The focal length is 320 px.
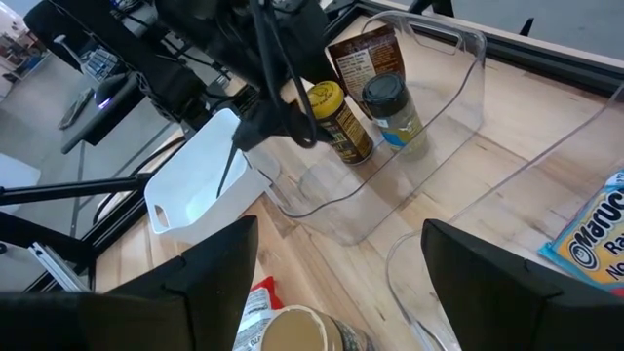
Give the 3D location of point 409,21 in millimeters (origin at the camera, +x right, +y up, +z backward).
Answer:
(117, 187, -380)

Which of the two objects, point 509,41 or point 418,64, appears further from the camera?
point 418,64

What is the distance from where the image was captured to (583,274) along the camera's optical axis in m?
0.238

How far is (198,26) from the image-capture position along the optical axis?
276mm

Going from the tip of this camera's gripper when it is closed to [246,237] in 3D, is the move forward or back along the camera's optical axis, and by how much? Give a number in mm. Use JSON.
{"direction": "back", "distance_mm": 19}

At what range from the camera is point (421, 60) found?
465 mm

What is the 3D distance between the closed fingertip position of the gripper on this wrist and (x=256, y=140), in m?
0.194

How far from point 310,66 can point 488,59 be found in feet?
0.777

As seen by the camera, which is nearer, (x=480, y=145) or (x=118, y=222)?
(x=480, y=145)

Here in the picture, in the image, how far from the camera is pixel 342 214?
325 millimetres

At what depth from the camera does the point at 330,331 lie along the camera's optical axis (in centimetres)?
22.6

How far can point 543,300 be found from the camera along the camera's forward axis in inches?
2.27

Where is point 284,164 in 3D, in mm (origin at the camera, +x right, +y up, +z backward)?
(-44, 20, -503)

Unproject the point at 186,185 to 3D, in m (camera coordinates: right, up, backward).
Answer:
(-0.219, -0.015, -0.554)

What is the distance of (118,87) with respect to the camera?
42.14 inches

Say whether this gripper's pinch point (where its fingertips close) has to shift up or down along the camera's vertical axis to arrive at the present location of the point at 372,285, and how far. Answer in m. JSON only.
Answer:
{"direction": "down", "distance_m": 0.095}

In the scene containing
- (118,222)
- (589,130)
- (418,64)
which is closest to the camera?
(589,130)

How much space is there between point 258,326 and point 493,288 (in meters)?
0.312

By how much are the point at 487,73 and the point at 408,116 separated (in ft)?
0.495

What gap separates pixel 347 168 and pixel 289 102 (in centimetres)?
15.6

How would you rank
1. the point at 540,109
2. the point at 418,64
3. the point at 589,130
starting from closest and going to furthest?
the point at 589,130 < the point at 540,109 < the point at 418,64

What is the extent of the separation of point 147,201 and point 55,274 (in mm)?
245

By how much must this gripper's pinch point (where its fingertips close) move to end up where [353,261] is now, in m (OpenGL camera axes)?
(0.036, -0.077, -0.249)

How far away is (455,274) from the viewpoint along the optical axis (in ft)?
0.278

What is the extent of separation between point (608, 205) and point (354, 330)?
0.709 feet

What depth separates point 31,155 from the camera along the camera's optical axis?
3.529 m
